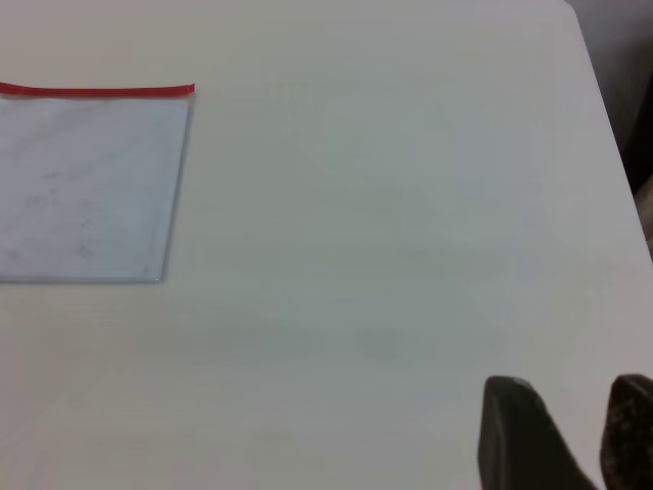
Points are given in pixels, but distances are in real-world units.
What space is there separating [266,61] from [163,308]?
0.307m

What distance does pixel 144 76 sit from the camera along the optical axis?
2.177ft

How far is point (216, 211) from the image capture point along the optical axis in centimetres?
56.7

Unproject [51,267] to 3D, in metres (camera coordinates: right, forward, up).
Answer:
(-0.232, 0.539, -0.015)

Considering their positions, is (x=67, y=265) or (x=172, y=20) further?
(x=172, y=20)

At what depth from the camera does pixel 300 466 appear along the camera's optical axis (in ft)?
1.467

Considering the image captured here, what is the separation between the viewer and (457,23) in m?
0.702

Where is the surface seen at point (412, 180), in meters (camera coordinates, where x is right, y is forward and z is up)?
(0.086, 0.584, 0.066)

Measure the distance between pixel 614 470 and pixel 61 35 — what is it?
28.76 inches

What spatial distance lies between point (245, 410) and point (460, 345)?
17.6 cm

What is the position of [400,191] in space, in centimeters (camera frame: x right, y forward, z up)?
(7.4, 57.8, 5.5)

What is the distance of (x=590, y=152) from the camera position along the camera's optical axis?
0.599 meters

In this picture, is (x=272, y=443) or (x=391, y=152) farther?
(x=391, y=152)

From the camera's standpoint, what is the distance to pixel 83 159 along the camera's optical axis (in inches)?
23.70

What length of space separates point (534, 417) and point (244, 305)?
423mm

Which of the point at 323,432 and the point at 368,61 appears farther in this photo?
the point at 368,61

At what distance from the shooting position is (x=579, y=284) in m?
0.522

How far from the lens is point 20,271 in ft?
1.763

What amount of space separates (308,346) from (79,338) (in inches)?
7.28

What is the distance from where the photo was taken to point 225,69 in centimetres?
66.8

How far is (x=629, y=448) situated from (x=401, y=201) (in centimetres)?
46.0
